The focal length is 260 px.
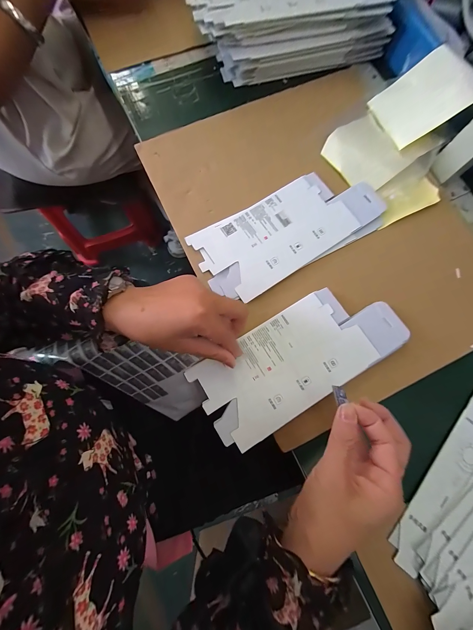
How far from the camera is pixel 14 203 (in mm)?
721

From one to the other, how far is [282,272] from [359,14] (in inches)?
15.99

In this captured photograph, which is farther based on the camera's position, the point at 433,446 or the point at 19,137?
the point at 19,137

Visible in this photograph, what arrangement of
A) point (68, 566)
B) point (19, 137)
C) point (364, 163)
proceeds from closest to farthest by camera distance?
point (68, 566) < point (364, 163) < point (19, 137)

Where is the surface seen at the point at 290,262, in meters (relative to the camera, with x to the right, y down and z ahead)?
(0.078, -0.076, 0.372)

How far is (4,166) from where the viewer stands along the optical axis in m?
0.620

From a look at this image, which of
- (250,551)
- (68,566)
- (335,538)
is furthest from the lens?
(250,551)

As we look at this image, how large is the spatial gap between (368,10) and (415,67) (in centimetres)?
10.8

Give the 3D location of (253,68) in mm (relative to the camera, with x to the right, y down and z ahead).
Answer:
(28, -404, 422)

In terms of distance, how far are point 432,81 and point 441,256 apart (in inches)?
10.89

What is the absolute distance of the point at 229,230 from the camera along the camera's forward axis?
0.378 m

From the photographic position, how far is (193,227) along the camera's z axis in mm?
380

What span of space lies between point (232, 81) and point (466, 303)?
0.523 m

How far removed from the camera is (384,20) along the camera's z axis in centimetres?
40.4

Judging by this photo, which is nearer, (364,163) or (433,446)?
(433,446)

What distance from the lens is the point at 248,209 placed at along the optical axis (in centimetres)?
39.1

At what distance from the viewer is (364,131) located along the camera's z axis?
411mm

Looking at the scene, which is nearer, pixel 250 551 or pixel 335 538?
pixel 335 538

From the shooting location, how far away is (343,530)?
200 millimetres

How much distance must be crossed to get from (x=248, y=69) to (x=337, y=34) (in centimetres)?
14.6

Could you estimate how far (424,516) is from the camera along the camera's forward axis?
314 mm

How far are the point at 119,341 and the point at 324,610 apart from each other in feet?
0.976

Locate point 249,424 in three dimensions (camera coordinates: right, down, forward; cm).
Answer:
(1.6, 13.3, 31.3)
